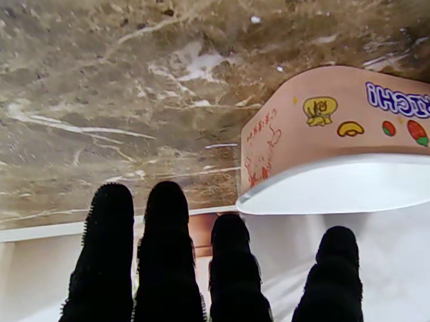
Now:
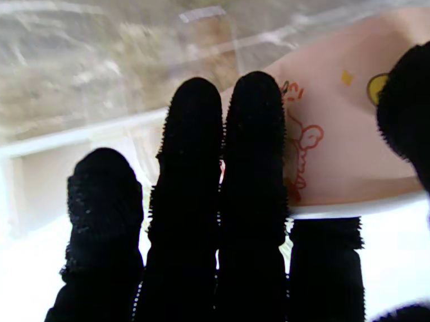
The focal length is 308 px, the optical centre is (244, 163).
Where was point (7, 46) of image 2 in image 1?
[71, 152]
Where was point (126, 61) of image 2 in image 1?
[152, 170]
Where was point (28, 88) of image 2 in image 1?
[65, 182]
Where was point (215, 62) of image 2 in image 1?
[221, 177]
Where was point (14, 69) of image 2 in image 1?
[65, 167]
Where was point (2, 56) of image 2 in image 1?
[62, 158]
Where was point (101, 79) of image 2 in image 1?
[127, 181]
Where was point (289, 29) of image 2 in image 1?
hidden
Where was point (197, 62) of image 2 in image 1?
[206, 175]
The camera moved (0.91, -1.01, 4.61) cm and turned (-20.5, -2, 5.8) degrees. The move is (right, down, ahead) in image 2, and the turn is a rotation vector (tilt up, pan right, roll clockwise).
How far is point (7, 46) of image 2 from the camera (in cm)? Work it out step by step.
In image 1: (71, 152)
Lens distortion: small
Corrected for the turn = (71, 152) rotated by (20.5, 2, -5.8) degrees = (68, 56)
Parallax in x = 68 - 7 = 61 px
Pixels from centre = 68 - 244 = -176 px
Depth = (focal length * move right - pixels from centre * move ahead) / parallax = (308 * 0.91 - (-176) * 4.61) / 61 = (280.28 - (-811.36)) / 61 = 1091.64 / 61 = 17.9 cm
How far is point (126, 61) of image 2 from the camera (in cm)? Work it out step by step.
In image 1: (152, 170)
Lens distortion: small
Corrected for the turn = (152, 170) rotated by (20.5, 2, -5.8) degrees = (155, 66)
Parallax in x = 155 - 126 = 29 px
Pixels from centre = 155 - 244 = -89 px
Depth = (focal length * move right - pixels from centre * move ahead) / parallax = (308 * 0.91 - (-89) * 4.61) / 29 = (280.28 - (-410.29)) / 29 = 690.57 / 29 = 23.8 cm
